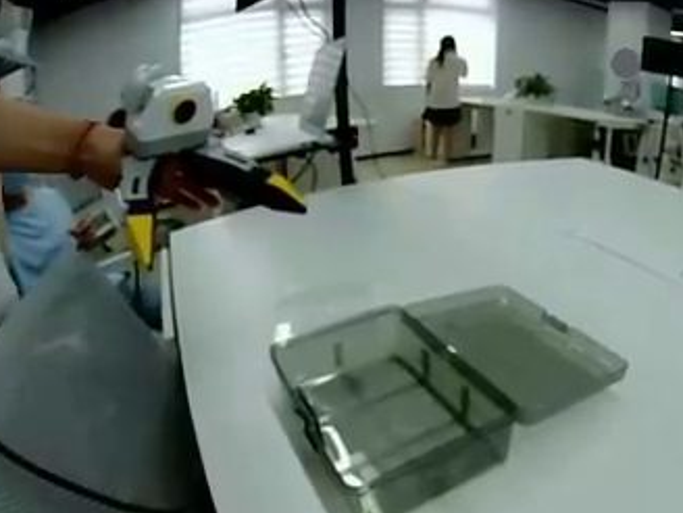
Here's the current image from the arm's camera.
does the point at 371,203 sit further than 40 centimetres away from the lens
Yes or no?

Yes

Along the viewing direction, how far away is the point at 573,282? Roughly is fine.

Estimated at 46 centimetres.

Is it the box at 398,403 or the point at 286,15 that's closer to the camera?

The box at 398,403 is closer.

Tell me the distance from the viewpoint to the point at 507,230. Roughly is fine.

The camera is 64 centimetres from the point at 507,230.

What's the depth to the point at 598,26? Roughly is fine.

Looks like 525 centimetres.

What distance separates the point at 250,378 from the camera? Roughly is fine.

38 centimetres.

